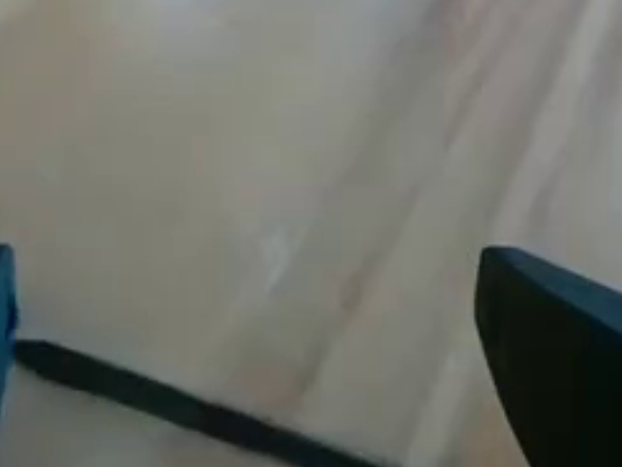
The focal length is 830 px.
Which sits in front relative to the camera, the spot at [261, 31] or the spot at [266, 463]? -> the spot at [266, 463]
In this picture, how far from the camera is the spot at [337, 44] in cm? -> about 14.6 cm
Measure the straight-line distance from the spot at [149, 424] to the spot at [266, 463]. (in cm) -> about 1.7 cm
Guess how far the spot at [62, 52] is from the lens. (in cm) -> about 12.1 cm
what depth is the spot at [401, 156] at
(in cm) -> about 14.4 cm
